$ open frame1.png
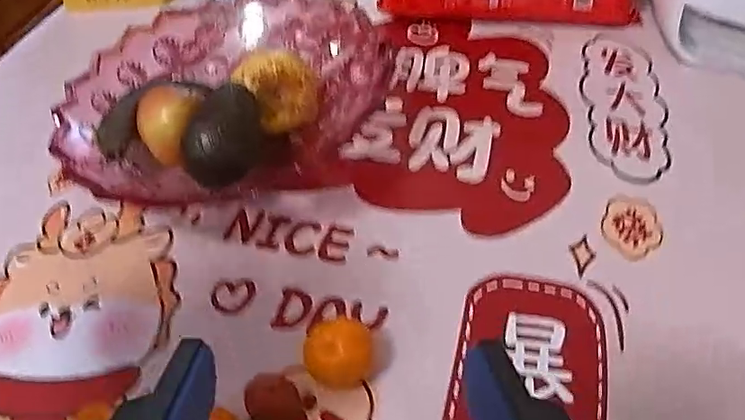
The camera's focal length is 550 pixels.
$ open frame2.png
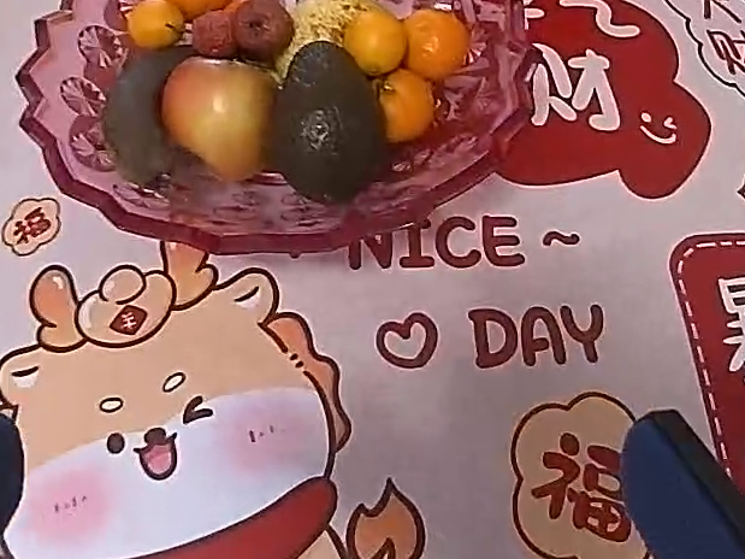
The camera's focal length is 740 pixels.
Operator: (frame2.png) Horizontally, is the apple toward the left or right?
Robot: Left
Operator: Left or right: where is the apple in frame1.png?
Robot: Left
